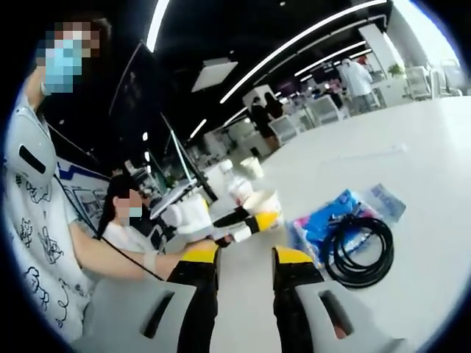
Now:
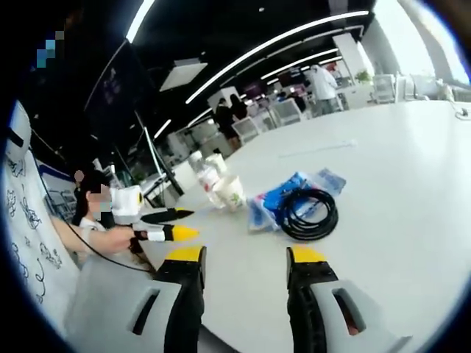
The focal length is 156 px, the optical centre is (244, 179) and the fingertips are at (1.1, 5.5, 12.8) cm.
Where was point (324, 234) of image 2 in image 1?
[375, 280]
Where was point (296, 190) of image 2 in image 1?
[348, 217]
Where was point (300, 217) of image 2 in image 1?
[349, 254]
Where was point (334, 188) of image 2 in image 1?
[391, 214]
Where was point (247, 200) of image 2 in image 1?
[286, 222]
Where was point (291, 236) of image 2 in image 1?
[335, 280]
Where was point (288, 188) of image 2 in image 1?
[337, 212]
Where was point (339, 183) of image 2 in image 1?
[397, 208]
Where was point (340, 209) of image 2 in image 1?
[397, 246]
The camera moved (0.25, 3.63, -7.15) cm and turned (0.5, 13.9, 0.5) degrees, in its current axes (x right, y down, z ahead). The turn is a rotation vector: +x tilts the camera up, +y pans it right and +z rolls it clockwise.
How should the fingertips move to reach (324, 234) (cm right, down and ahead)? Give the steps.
Same point in image 1: (375, 280)
Lens distortion: too large to triangulate
Depth ~ 21.0 cm
Right of the camera ~ 12.6 cm
Down from the camera ~ 8.6 cm
Offset = (right, down, depth) - fingertips = (12.6, 8.6, 21.0) - (1.1, 5.5, 12.8) = (11.5, 3.1, 8.2) cm
Between the fingers? no
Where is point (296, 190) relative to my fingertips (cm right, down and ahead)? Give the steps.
Same point in image 1: (348, 217)
Lens distortion: too large to triangulate
Depth ~ 29.2 cm
Right of the camera ~ 10.1 cm
Down from the camera ~ 2.1 cm
Offset = (right, down, depth) - fingertips = (10.1, 2.1, 29.2) - (1.1, 5.5, 12.8) = (9.0, -3.4, 16.4) cm
Between the fingers? no
